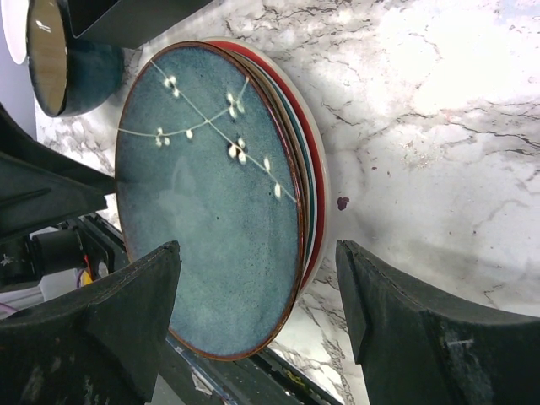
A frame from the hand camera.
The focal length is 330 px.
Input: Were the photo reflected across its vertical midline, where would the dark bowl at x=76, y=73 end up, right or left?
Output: right
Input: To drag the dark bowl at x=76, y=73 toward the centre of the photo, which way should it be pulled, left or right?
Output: right
